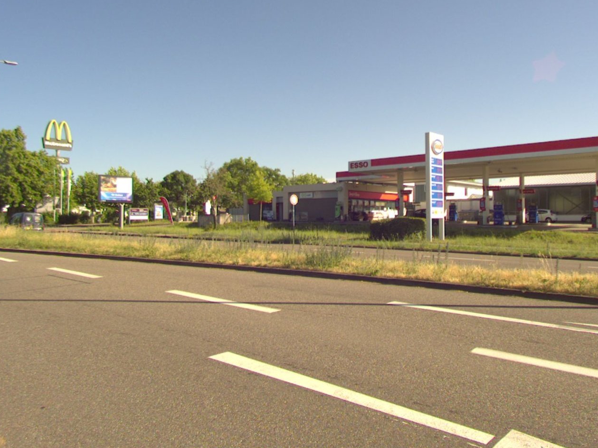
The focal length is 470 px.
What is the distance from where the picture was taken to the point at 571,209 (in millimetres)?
50888

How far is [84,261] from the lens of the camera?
15528 millimetres

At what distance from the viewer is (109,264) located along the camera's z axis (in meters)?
14.7

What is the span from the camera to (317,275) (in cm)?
1068

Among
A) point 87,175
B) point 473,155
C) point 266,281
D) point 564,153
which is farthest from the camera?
point 87,175

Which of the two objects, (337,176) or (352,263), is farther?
(337,176)

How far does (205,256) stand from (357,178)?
3798 cm

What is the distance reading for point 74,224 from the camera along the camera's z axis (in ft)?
261

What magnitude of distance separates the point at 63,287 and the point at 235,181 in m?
69.1

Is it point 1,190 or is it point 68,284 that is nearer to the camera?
point 68,284

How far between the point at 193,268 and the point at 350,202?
46824mm

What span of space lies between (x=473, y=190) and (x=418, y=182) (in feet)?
83.6

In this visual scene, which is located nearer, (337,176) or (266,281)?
(266,281)

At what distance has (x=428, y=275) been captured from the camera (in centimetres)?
946

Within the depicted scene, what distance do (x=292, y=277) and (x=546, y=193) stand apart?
5046cm

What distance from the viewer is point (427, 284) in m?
9.07

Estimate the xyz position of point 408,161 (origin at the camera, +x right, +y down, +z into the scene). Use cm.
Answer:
(904, -504, 3840)

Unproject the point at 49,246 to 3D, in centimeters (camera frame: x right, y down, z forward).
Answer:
(-978, 84, 1903)

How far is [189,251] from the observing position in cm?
1405

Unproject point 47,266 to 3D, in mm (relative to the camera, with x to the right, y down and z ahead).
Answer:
(-7258, 1192, 14054)

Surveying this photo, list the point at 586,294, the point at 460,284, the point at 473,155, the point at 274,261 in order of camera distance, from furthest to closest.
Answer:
the point at 473,155 > the point at 274,261 > the point at 460,284 > the point at 586,294

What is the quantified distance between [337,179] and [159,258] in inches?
1531

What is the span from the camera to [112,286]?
9.96 meters
